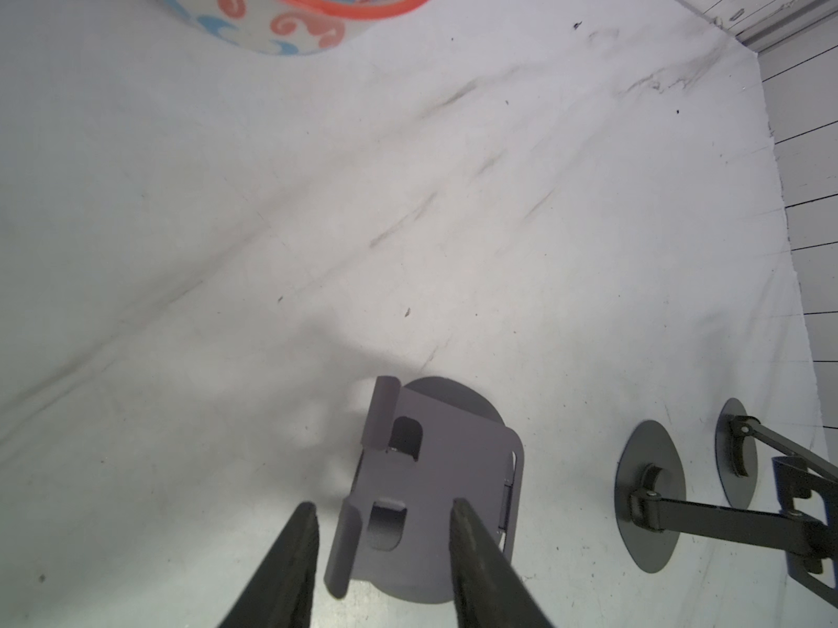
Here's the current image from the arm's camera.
[INFO] pixel of the black stand: <649, 494>
